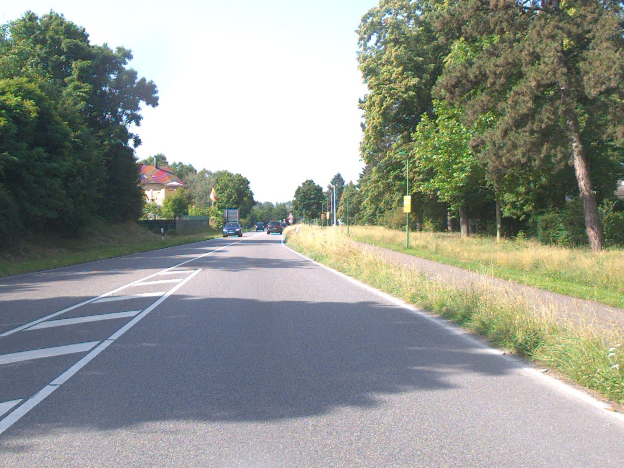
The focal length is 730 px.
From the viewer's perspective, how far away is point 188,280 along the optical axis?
59.1 ft

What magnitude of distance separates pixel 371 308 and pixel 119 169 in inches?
1547

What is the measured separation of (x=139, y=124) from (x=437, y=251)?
22059 millimetres

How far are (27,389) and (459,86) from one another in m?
27.3

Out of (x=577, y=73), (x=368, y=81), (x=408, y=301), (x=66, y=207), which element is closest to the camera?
(x=408, y=301)

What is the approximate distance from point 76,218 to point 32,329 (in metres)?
28.4

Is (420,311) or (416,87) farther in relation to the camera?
(416,87)

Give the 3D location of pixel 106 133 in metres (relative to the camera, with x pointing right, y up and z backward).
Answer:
(-12.42, 5.78, -43.70)

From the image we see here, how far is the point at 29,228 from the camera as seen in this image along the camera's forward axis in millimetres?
34011

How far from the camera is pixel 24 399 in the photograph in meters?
6.27

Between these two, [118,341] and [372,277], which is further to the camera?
[372,277]

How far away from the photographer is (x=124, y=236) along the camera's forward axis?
48.0 m

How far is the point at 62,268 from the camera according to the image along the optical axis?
2406cm

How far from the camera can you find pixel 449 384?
23.5ft

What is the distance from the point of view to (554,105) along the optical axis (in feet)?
91.6

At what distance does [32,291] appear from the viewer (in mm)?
15771

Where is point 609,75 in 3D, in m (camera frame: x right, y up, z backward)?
(10.61, 5.38, -26.61)

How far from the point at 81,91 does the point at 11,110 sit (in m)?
10.8

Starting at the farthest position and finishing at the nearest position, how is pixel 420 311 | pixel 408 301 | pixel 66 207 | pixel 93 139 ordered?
pixel 93 139, pixel 66 207, pixel 408 301, pixel 420 311

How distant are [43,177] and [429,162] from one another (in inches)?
828

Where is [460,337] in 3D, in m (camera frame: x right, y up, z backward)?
(2.01, -1.34, -10.12)

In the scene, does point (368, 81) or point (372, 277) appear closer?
point (372, 277)

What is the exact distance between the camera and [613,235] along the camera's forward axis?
33.8 meters
